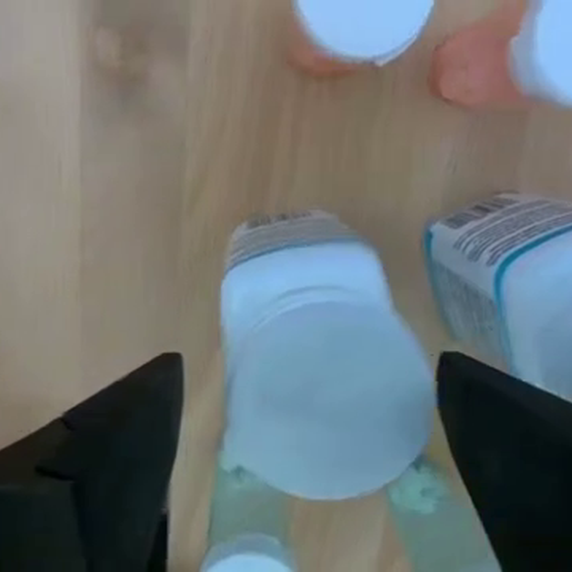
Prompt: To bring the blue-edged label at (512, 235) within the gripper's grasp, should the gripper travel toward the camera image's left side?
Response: No.

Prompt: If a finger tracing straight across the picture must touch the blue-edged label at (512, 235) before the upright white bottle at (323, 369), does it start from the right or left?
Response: Right.

